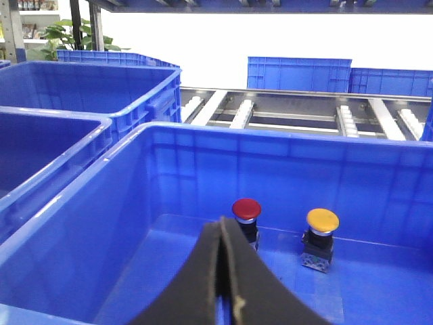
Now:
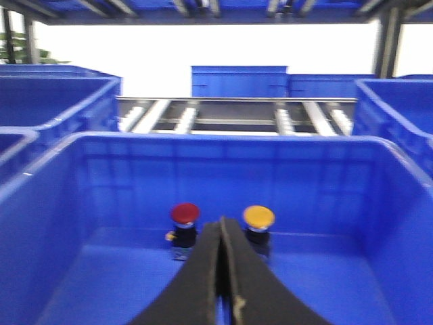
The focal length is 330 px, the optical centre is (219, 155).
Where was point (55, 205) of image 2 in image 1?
[126, 190]
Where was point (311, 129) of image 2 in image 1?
[376, 129]
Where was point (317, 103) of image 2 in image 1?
[383, 101]
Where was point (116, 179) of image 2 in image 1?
[180, 168]
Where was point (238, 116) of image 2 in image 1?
[295, 110]
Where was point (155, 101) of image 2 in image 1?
[212, 92]
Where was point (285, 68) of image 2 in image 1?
[349, 61]
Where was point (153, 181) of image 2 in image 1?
[216, 173]
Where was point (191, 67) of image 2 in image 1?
[248, 58]
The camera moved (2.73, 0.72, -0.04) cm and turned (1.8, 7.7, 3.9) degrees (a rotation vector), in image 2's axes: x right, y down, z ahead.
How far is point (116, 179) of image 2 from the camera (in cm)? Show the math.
In image 1: (180, 168)
Lens distortion: small
With the camera's turn undone = (180, 168) rotated by (-1.8, -7.7, -3.9) degrees = (135, 183)
Shift in x = 135 - 116 = 19 px
Pixels from centre = 135 - 219 = -84 px
Depth = (focal length × move right - pixels from centre × move ahead) / shift = (330 × 2.73 - (-84) × (-0.04)) / 19 = (900.9 - 3.36) / 19 = 897.54 / 19 = 47.2 cm
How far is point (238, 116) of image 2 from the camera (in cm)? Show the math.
In image 1: (295, 110)
Lens distortion: small
With the camera's turn undone = (295, 110) rotated by (-1.8, -7.7, -3.9) degrees = (246, 118)
Shift in x = 246 - 238 = 8 px, too small to triangulate
Depth ≈ 107.5 cm
